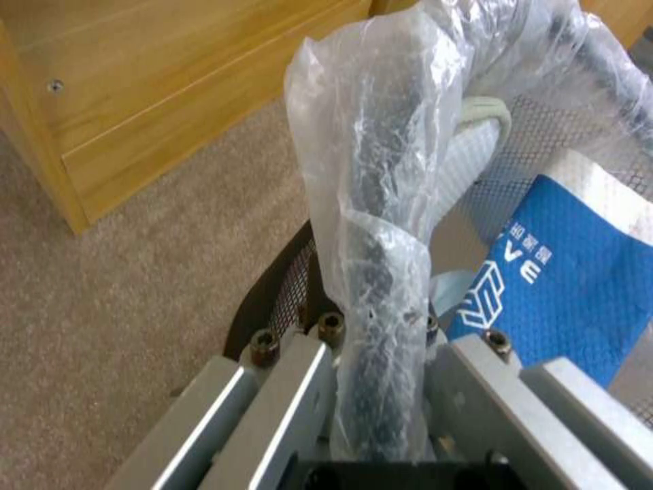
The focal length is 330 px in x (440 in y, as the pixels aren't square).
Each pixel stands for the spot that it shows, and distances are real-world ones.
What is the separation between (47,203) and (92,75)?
0.491 ft

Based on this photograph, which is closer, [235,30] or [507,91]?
[507,91]

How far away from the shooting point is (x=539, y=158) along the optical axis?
0.175 metres

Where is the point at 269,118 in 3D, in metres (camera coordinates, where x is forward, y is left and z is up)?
(0.544, 0.094, 0.159)

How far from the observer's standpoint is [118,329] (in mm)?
360

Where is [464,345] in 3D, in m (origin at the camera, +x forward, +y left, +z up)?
(0.090, -0.038, -0.020)

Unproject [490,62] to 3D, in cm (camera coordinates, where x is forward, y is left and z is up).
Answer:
(13.4, -6.7, 5.6)

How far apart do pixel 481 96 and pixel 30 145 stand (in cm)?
37.7

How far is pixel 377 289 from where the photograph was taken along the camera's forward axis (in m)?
0.094

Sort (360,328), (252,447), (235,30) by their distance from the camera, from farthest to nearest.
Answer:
(235,30), (360,328), (252,447)

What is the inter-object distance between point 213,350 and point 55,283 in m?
0.179

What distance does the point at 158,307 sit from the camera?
0.382 m

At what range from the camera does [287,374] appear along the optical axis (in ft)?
0.276

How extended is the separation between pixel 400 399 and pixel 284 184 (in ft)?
1.453

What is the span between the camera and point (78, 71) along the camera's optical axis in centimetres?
31.6

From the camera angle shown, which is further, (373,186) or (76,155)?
(76,155)

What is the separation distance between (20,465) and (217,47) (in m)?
0.390

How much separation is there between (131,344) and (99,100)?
19.7cm

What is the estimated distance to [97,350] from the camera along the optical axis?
1.135 ft

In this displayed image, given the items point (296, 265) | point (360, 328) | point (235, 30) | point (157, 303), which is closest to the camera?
point (360, 328)

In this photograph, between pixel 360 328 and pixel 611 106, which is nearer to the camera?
pixel 360 328

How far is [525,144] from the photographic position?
0.562ft

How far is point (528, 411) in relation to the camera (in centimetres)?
7.2
